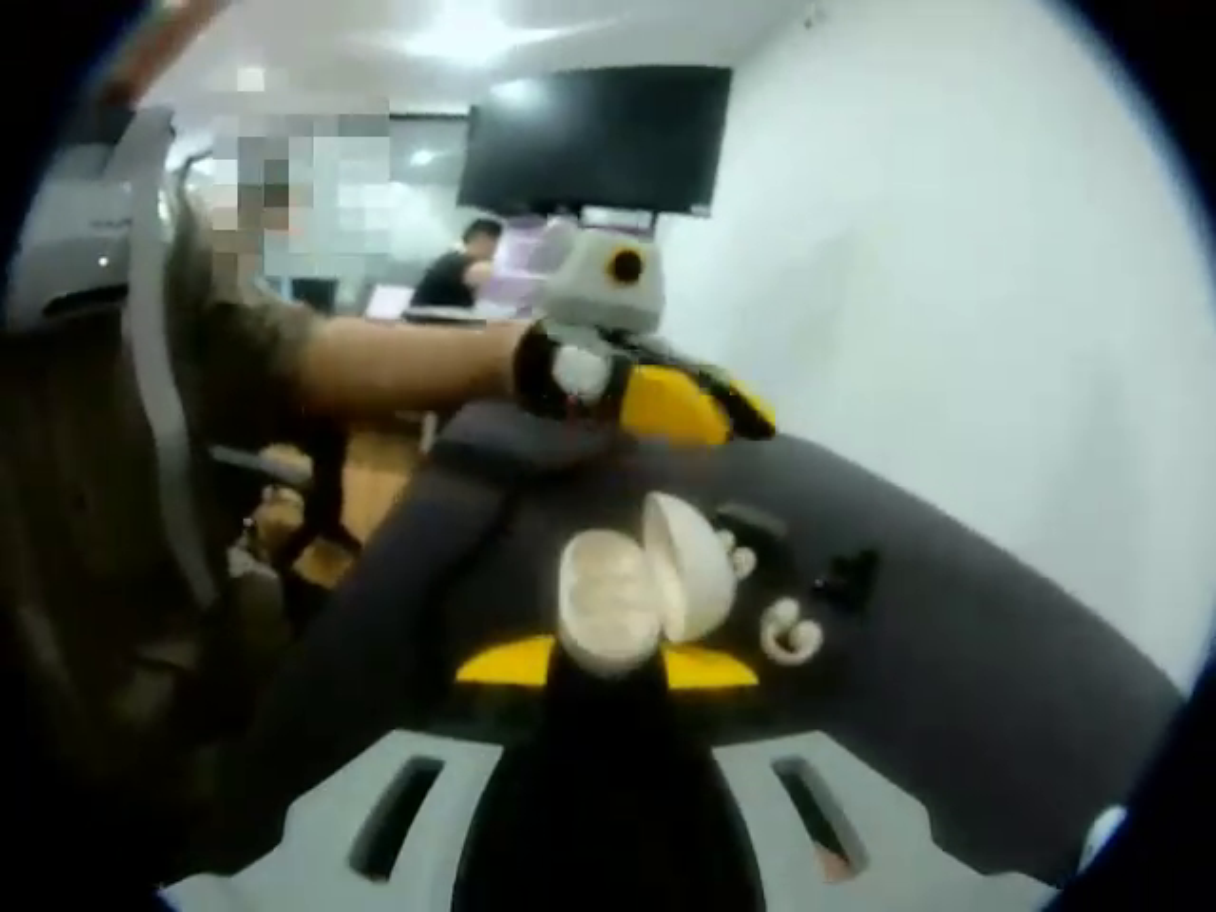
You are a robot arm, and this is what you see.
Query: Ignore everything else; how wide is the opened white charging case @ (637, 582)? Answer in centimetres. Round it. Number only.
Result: 5
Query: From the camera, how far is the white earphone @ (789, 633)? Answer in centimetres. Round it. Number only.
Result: 15
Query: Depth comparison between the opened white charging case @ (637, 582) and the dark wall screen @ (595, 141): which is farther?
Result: dark wall screen
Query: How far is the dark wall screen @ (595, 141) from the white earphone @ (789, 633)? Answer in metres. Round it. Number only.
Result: 0.87
